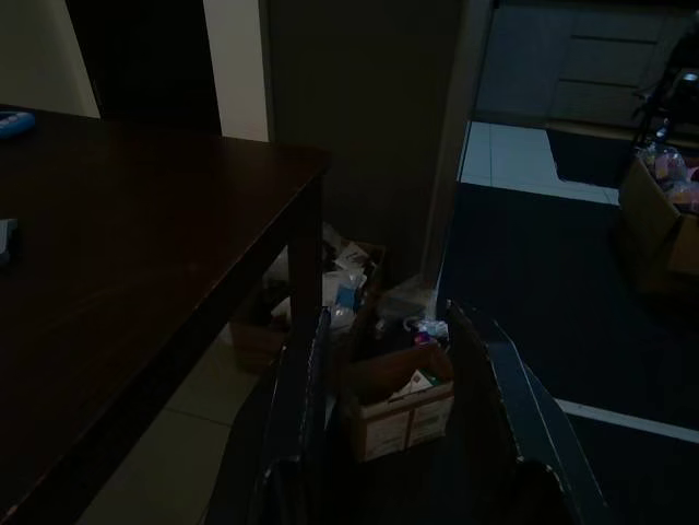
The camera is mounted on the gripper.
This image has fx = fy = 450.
Query: Please report the distance between the lens and the point at (506, 422). Give it in cm. Round it.
Result: 7 centimetres
Query: What is the range offset of the point at (153, 322) behind the point at (579, 476) in cm? Round it.
Result: 24 centimetres
Query: Say which is more distant from the camera: the point at (270, 194) or the point at (397, 322).
Result: the point at (397, 322)
Query: Guess how far the point at (427, 340) is from the lens. Give it in cm. Round it.
Result: 117 centimetres
